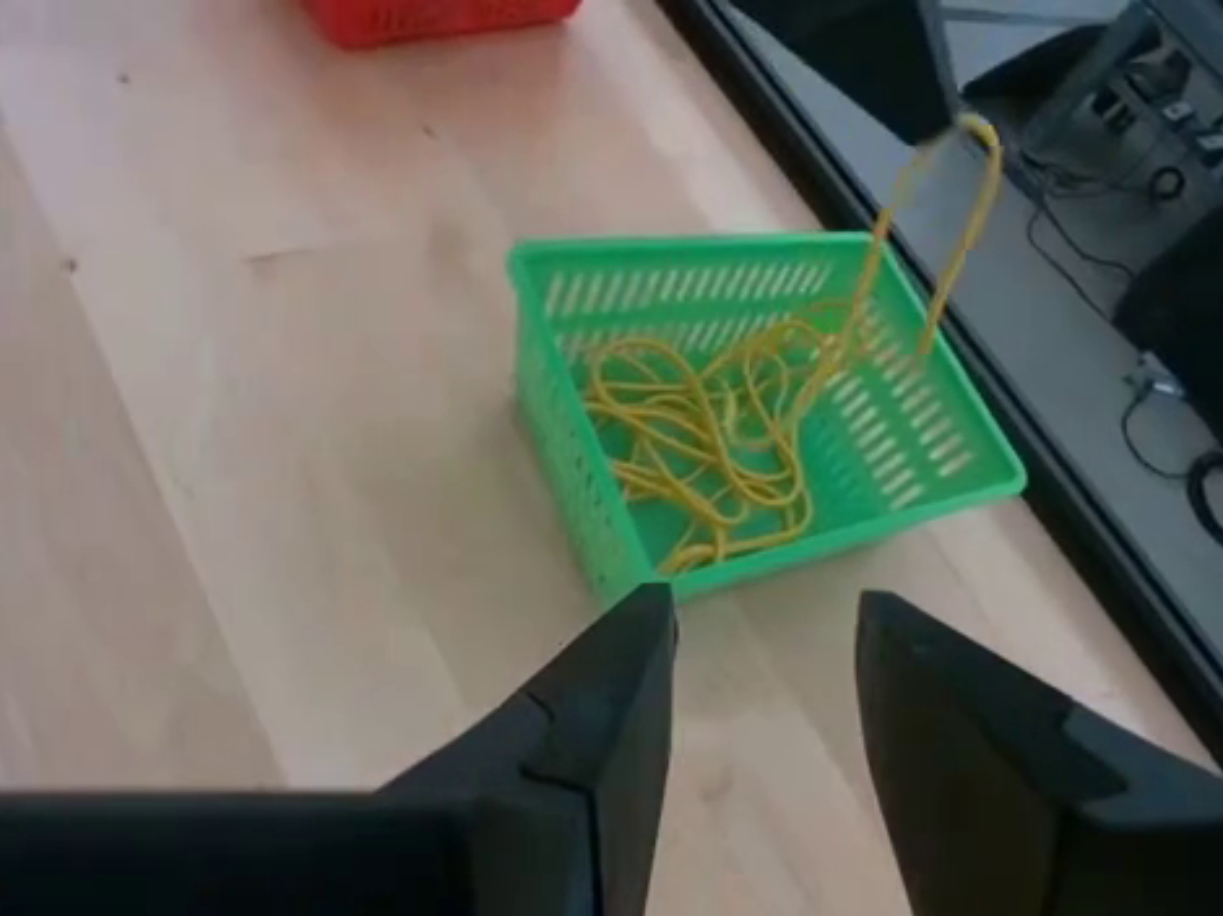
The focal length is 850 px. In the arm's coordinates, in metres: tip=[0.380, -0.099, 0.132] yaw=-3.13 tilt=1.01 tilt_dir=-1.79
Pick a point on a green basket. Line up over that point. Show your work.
Green basket: pixel (909, 459)
Where the gripper would land: (542, 836)
Offset right in the image ≈ 0.120 m
Offset up in the image ≈ 0.138 m
Image right, in the arm's axes = (cos(yaw), sin(yaw)) = (cos(-3.13), sin(-3.13)) = (-1.000, -0.012)
Image up, in the arm's axes = (-sin(yaw), cos(yaw)) = (0.012, -1.000)
Move = offset right × image right + offset up × image up = 0.120 × (-1.000, -0.012) + 0.138 × (0.012, -1.000) = (-0.118, -0.139) m
Target = tip + move = (0.380, -0.099) + (-0.118, -0.139) = (0.262, -0.238) m
Length of the move = √((-0.118)² + (-0.139)²) = 0.182 m
Lined up before moving (within 0.02 m)? 0.182 ≥ 0.02, so no
